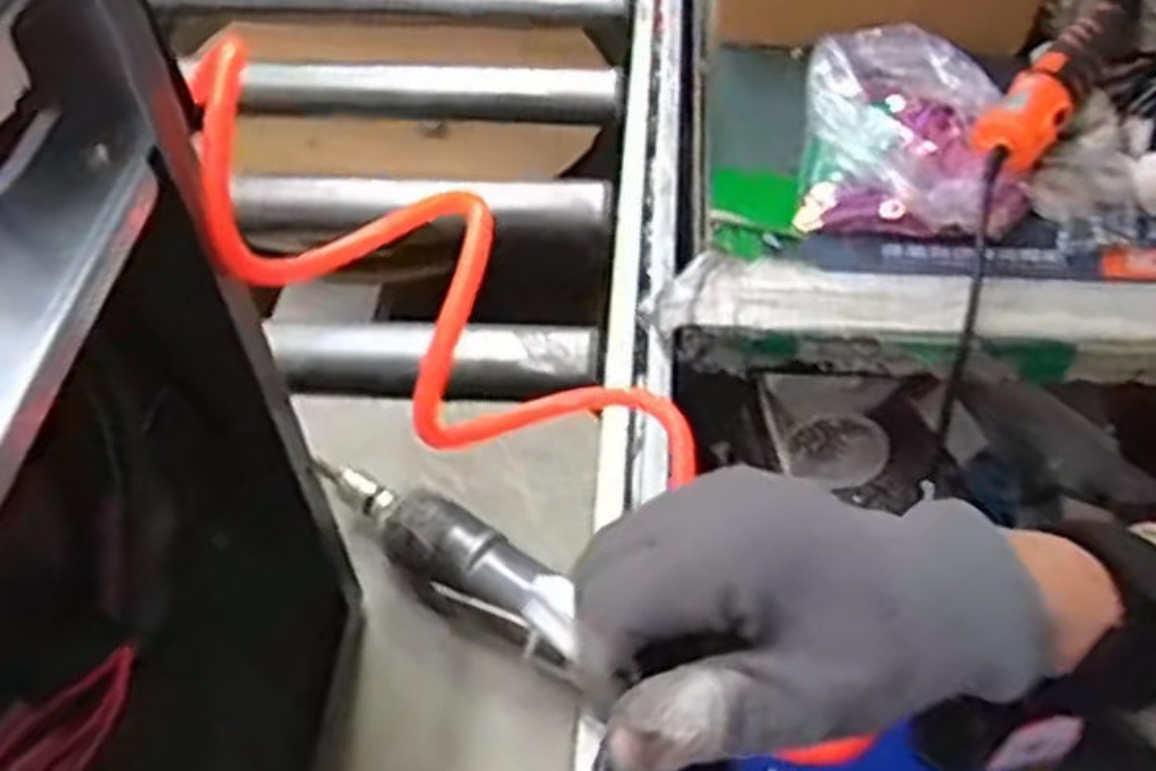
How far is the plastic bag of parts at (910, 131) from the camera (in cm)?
74.1
